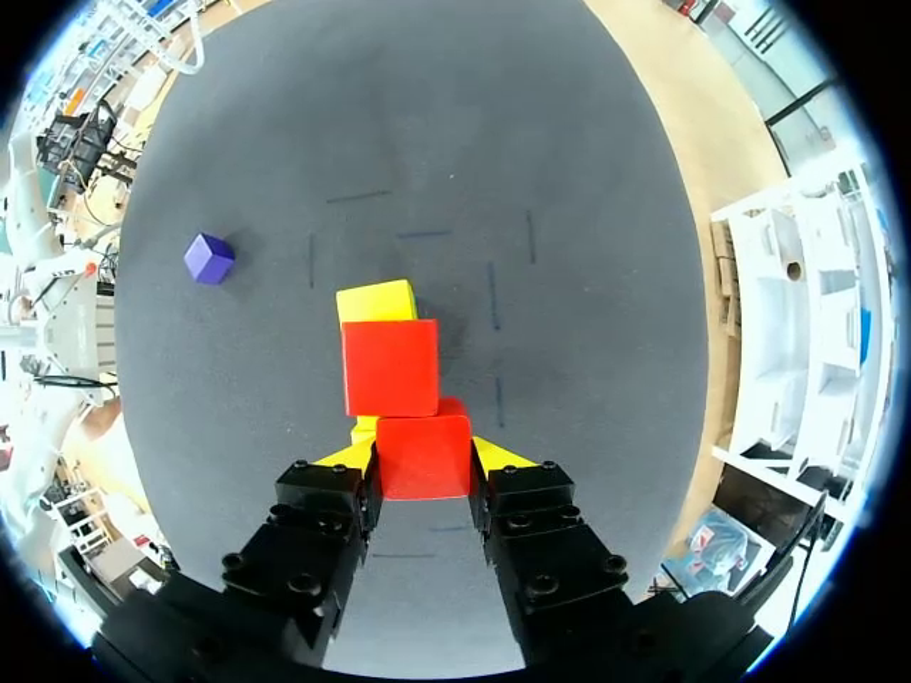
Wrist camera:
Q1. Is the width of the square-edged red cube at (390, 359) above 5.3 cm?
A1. No.

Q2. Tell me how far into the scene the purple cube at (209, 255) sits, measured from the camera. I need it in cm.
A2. 18.1 cm.

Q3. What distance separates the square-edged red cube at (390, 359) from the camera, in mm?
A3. 90 mm.

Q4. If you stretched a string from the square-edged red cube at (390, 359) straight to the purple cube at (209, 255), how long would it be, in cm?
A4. 19.9 cm.

